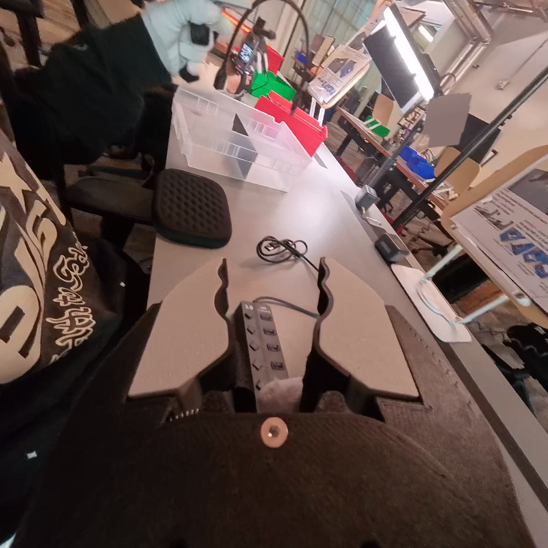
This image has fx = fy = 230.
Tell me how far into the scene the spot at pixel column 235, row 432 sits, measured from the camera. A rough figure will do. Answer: Approx. 5 centimetres.
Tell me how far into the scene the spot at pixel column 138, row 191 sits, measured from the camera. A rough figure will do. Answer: Approx. 45 centimetres.
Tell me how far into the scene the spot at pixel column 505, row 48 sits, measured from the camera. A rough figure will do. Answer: Approx. 391 centimetres.
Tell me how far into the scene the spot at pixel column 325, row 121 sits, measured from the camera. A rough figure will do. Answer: Approx. 417 centimetres.
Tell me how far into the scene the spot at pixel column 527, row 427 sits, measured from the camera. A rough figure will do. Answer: Approx. 45 centimetres.
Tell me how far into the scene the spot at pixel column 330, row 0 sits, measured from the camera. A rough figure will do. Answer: Approx. 472 centimetres.
